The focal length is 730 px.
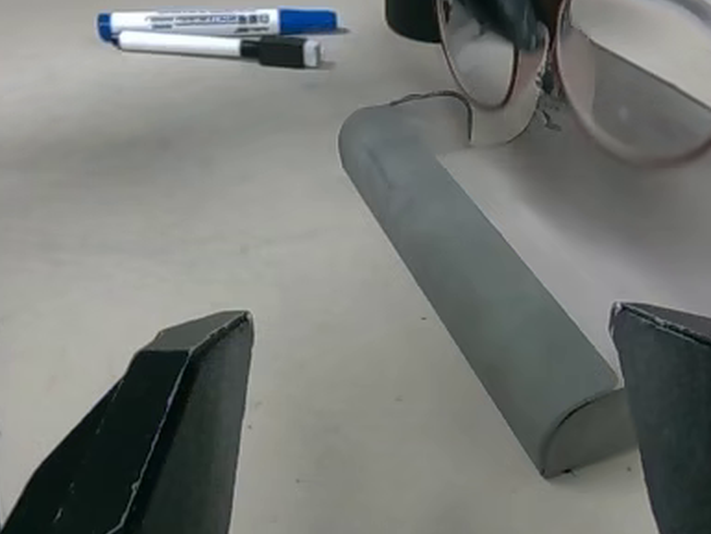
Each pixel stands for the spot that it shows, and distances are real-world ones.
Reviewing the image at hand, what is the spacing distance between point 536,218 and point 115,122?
0.572 feet

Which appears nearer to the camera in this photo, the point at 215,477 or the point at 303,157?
the point at 215,477

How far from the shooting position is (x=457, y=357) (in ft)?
0.659

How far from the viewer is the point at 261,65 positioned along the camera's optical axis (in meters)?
0.344

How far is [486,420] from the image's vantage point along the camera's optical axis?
184 mm

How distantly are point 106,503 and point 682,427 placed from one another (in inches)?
2.50

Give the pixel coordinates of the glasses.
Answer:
(632, 60)

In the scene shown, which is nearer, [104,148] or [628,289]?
[628,289]

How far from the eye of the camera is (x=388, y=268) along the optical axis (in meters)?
0.228

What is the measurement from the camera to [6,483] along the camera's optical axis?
0.540ft

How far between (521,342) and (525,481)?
0.107ft

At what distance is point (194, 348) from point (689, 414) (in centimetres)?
5.7

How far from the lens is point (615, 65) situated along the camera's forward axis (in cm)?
23.3

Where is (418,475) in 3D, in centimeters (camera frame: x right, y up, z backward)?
(1.5, -4.9, -17.1)

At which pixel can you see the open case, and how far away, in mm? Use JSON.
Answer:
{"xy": [636, 257], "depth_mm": 230}

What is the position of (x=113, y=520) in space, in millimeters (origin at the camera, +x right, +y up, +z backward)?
(-20, -21, -61)

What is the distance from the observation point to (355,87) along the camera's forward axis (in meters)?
0.328

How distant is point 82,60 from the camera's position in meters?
0.349

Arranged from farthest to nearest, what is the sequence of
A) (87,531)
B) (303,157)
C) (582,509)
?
1. (303,157)
2. (582,509)
3. (87,531)
